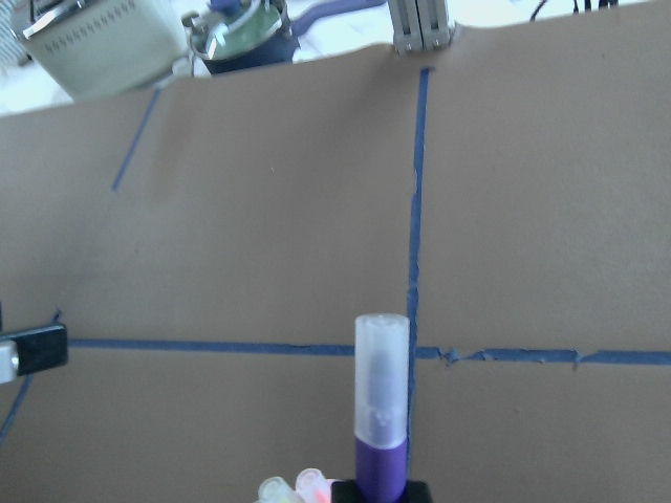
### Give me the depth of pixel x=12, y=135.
79.1 cm

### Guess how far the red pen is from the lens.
Not in this picture

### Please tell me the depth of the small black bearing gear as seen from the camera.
Not in view

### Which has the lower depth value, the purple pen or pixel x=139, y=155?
The purple pen

